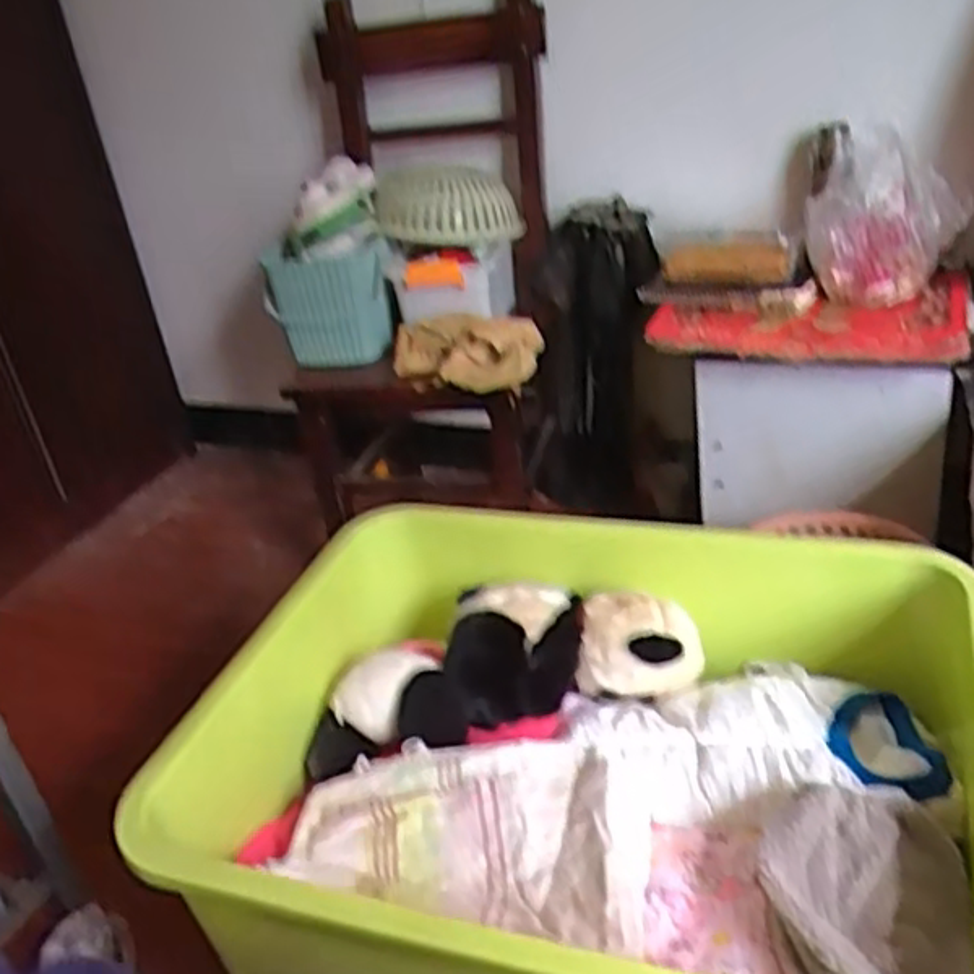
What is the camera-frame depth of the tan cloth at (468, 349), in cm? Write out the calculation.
Edge pixels: (394, 345), (544, 350)
Physical size across the view ≈ 19.5 cm
Size in the image = sqrt((544 - 394)^2 + (350 - 345)^2) = 150 px
Focal length ≈ 960 px
Distance = focal length * physical size / size in the image = 960 * 19.5 / 150 = 124.8 cm
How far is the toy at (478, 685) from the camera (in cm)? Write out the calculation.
Edge pixels: (309, 743), (701, 640)
Physical size across the view ≈ 40.2 cm
Size in the image = sqrt((701 - 309)^2 + (743 - 640)^2) = 405 px
Distance = focal length * physical size / size in the image = 960 * 40.2 / 405 = 95.3 cm
